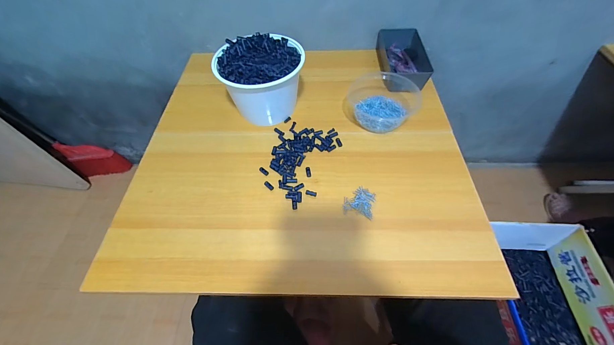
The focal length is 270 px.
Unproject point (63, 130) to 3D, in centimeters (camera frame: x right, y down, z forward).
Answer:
(-86.2, -14.9, 95.0)

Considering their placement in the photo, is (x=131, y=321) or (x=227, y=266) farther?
(x=131, y=321)

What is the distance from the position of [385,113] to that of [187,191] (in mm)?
403

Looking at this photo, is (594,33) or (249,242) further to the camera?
(594,33)

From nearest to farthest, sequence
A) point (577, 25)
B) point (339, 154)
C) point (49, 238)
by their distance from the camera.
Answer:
point (339, 154) → point (577, 25) → point (49, 238)

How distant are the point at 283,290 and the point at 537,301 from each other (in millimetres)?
833

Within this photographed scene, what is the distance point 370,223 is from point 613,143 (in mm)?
1321

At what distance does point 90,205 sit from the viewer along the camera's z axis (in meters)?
1.024

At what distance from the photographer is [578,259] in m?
0.735

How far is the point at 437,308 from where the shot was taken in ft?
1.380

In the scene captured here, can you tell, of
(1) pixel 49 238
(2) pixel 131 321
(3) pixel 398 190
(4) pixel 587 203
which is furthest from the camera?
(4) pixel 587 203

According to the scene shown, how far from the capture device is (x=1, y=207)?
3.314ft

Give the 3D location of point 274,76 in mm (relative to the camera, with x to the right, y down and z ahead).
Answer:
(-54, -162, 451)

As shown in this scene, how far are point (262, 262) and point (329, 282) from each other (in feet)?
0.328

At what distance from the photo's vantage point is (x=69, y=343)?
2.561 feet

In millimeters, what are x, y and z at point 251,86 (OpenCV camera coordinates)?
(-96, -147, 462)

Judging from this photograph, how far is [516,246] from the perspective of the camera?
0.876 metres

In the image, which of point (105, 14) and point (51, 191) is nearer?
point (105, 14)

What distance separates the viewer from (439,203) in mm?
432

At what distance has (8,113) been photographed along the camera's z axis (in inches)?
32.39

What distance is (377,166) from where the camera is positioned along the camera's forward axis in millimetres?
475

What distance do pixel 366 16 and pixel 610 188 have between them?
2.997 feet

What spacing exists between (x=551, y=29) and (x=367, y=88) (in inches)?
18.56
